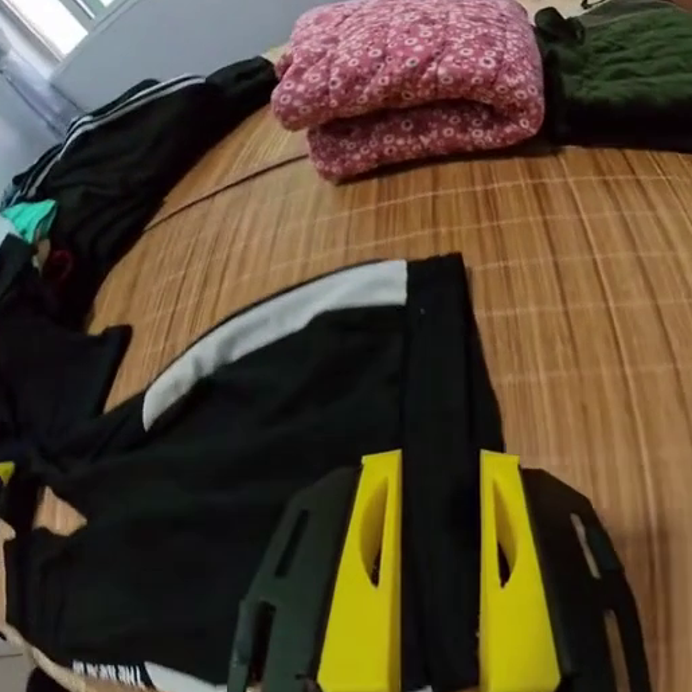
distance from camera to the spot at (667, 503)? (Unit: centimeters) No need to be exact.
19 cm
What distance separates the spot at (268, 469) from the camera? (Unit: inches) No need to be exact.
13 in
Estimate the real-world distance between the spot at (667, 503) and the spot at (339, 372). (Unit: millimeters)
308 mm
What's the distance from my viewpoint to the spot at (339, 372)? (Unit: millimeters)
358 mm
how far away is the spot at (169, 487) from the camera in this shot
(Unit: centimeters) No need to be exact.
39 cm
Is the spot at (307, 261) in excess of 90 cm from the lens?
no
